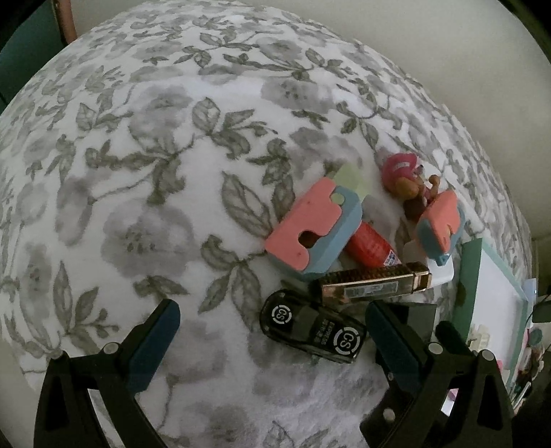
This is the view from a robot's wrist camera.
Q: the point at <437, 111> or the black case seen at <312, 331> nearer to camera
A: The black case seen at <312, 331>.
Q: For this image, determine the depth of the point at <203, 388>.
A: 11.0 cm.
Q: I'm trying to figure out how much farther back the point at <435, 135> is than the point at <381, 172>. Any idea?
A: 5.8 cm.
Q: please estimate depth for the point at <337, 302>
A: 13.0 cm.
Q: Does the point at <88, 215> sit beyond the 30 cm mark from the camera?
A: No.
Q: Next, the distance between the black case seen at <312, 331> and the point at <435, 135>.
A: 31.2 cm.
Q: Camera-to-point at <392, 354> range?
A: 7.4 cm.
